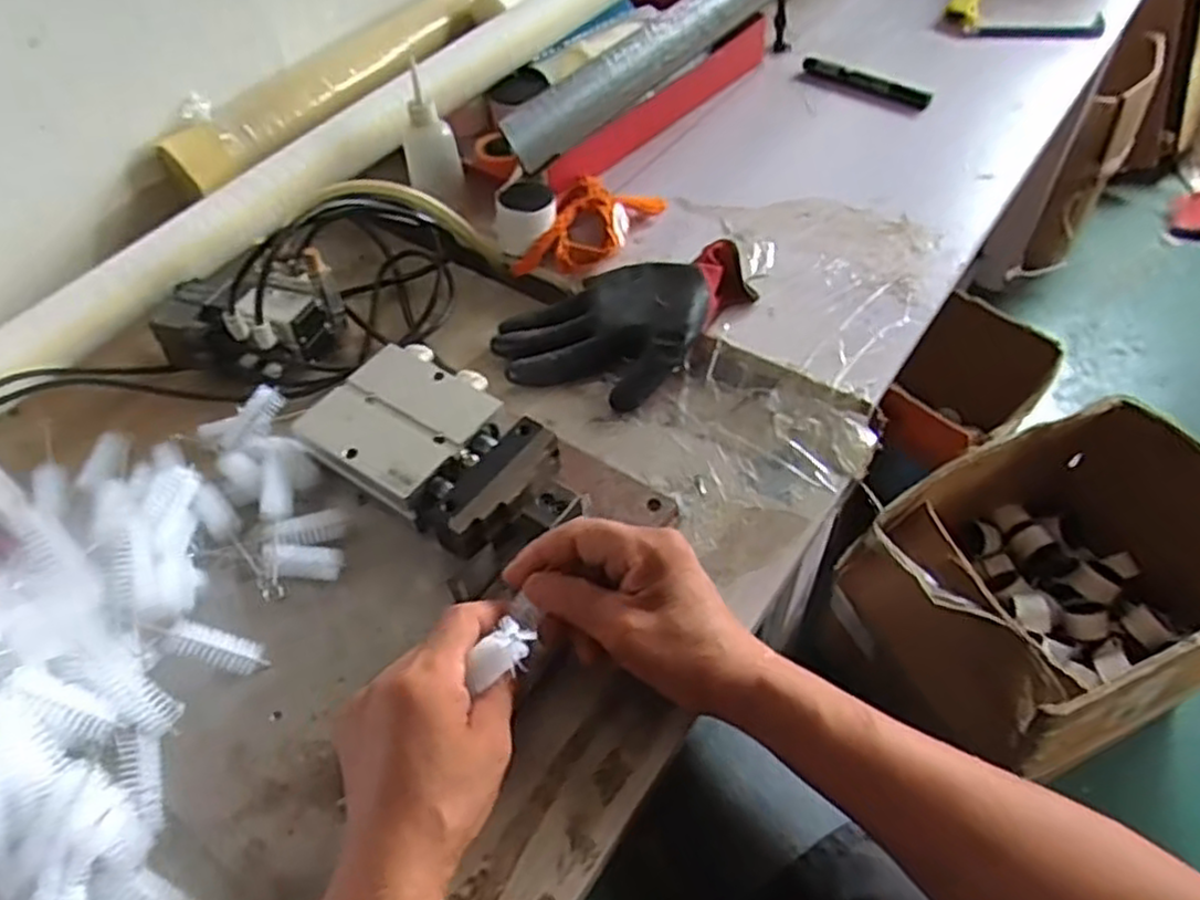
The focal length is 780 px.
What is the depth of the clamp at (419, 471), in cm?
52.1
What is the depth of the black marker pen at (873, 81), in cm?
81.1
